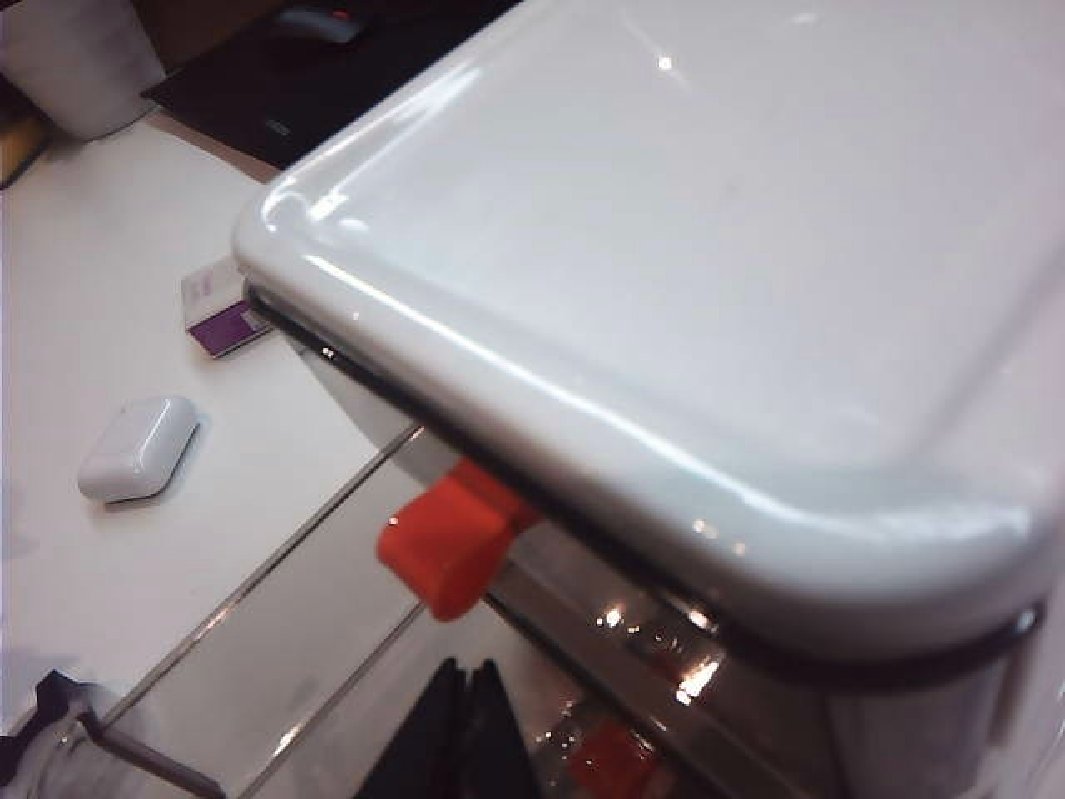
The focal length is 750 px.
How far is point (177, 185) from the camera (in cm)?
61.5
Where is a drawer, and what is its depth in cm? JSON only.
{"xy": [716, 283], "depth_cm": 8.2}
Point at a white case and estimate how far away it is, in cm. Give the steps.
Position in the image: (138, 448)
Edges: (105, 503), (176, 397)
Apparent size = sqrt((176 - 105)**2 + (503 - 397)**2) = 128 px
Physical size ~ 5.7 cm
Depth = focal length * physical size / apparent size = 750 * 5.7 / 128 = 33.4 cm
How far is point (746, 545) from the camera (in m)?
0.061
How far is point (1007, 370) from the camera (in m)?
0.063
